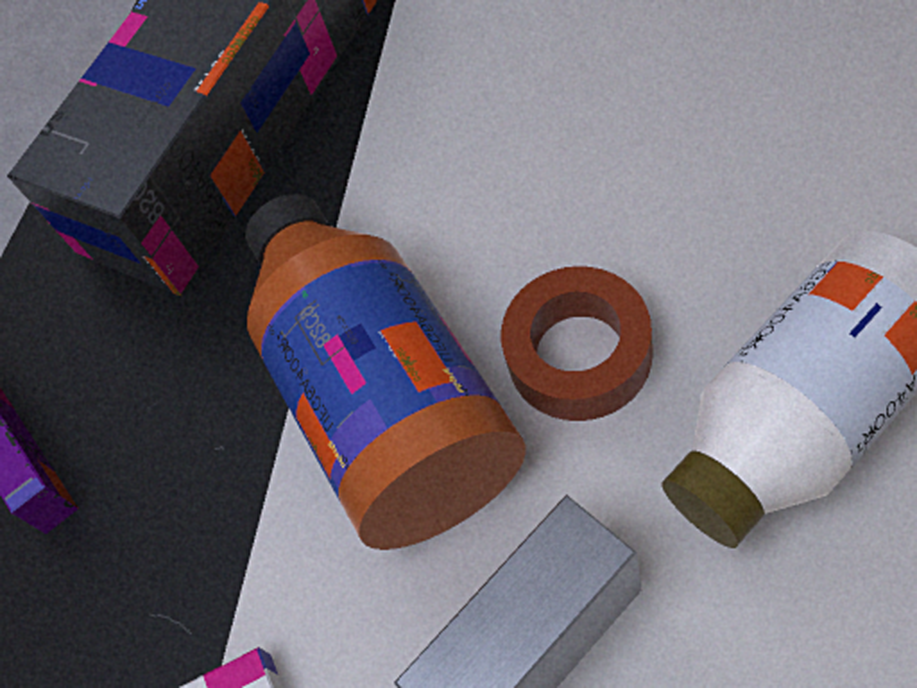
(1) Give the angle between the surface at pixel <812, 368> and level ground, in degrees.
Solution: 3
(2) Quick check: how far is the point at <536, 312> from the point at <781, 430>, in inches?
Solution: 4.0
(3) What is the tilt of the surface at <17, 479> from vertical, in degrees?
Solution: 90
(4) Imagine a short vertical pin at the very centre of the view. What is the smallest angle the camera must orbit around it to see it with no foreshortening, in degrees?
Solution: 61
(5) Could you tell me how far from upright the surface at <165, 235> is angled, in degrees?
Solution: 0
